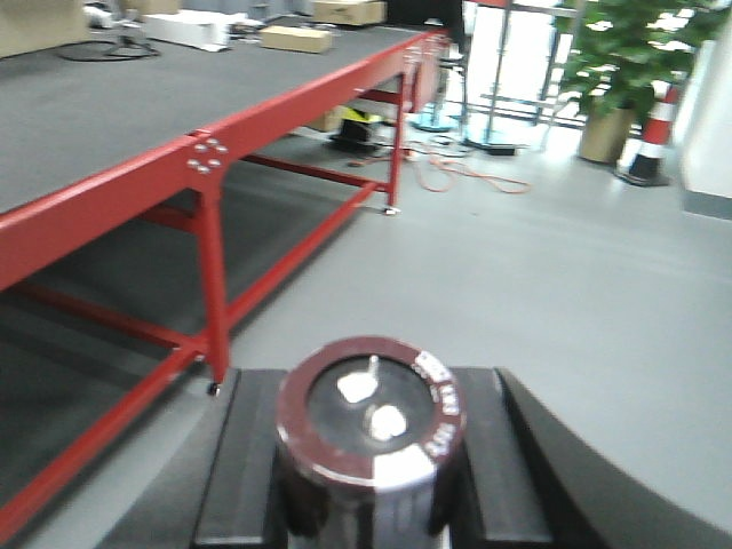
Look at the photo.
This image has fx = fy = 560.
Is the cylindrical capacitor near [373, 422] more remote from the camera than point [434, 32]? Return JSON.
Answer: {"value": false}
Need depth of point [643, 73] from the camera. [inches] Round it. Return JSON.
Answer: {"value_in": 116}
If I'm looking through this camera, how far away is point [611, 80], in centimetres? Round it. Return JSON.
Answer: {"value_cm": 310}
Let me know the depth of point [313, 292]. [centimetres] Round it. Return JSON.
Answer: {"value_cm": 206}
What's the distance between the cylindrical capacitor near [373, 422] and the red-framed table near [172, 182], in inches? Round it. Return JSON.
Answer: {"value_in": 46}
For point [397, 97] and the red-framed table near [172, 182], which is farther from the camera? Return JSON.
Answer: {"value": "point [397, 97]"}
